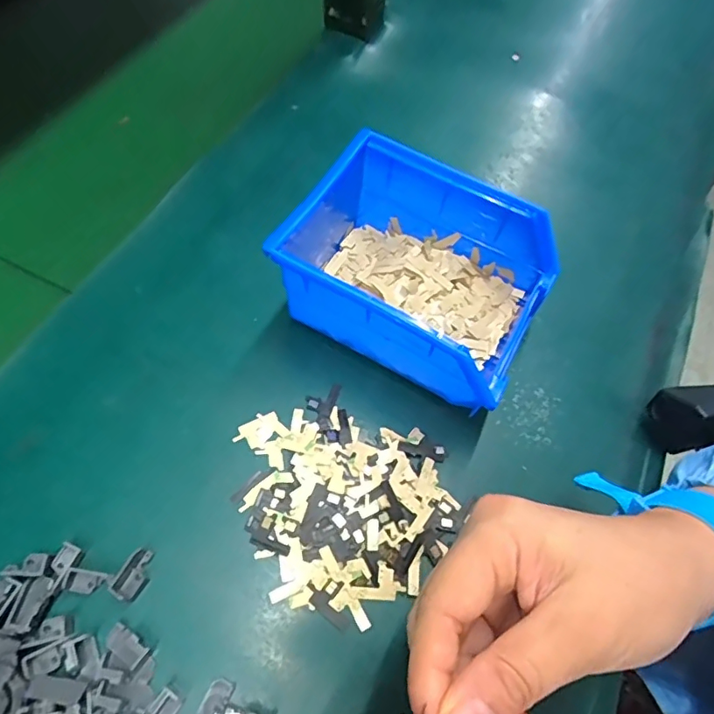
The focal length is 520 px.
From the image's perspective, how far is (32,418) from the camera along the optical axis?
10.93 inches

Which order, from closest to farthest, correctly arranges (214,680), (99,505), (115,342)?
(214,680)
(99,505)
(115,342)

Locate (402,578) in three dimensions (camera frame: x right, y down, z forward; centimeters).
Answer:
(2.3, 10.9, 25.6)

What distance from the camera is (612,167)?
41.5 centimetres

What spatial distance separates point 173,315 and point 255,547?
14.5 centimetres

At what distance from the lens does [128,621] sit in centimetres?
24.1

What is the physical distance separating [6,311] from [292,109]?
0.835 ft

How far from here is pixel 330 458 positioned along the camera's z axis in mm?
278

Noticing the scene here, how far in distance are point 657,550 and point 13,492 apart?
0.287 meters

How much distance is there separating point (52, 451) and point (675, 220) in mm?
445

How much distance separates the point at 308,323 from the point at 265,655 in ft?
0.574

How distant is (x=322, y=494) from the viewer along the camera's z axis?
0.877 ft

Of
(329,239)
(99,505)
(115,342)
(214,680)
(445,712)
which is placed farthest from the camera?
(329,239)

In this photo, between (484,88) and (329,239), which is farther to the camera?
(484,88)

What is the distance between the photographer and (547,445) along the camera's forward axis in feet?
0.984

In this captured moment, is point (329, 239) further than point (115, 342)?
Yes

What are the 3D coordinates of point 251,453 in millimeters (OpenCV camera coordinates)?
(-57, 52, 282)

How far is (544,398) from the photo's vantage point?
0.313 meters

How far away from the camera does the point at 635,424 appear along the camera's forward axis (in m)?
0.311

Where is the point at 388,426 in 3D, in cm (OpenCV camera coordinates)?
(1.8, 4.0, 29.6)

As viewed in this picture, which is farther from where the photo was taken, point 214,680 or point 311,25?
point 311,25

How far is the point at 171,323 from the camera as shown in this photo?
31.2 centimetres

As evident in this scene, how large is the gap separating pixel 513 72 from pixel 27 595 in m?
0.528
